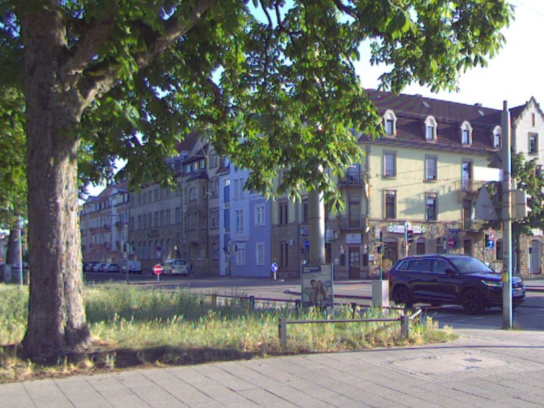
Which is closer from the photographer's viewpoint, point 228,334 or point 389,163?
point 228,334

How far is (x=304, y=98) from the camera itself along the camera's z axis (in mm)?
11522

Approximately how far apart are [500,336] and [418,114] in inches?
2021

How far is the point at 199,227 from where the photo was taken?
267ft

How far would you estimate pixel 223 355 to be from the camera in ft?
27.1

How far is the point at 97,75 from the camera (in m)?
8.56

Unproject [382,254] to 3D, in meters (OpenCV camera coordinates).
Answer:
(9.44, 4.09, 54.66)

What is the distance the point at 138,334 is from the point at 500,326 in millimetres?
7336

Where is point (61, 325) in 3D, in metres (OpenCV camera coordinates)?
(-2.46, 1.40, 8.02)

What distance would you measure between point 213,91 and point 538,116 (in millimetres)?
60767

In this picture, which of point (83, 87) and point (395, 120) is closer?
point (83, 87)

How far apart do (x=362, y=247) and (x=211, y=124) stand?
43056mm

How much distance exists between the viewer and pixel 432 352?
8.41 meters

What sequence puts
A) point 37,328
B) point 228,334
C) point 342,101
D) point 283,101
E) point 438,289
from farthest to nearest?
point 438,289 > point 283,101 > point 342,101 > point 228,334 > point 37,328

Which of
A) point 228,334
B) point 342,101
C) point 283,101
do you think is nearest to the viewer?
point 228,334

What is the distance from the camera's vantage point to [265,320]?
11784mm

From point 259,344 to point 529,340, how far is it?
458 cm

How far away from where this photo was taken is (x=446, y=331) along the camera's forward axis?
35.2 feet

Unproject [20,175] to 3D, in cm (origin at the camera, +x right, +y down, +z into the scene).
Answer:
(-291, -30, 813)

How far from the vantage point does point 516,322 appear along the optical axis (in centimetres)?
1366

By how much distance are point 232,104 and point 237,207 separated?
198 ft

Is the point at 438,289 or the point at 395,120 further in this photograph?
the point at 395,120

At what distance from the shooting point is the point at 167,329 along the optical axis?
391 inches
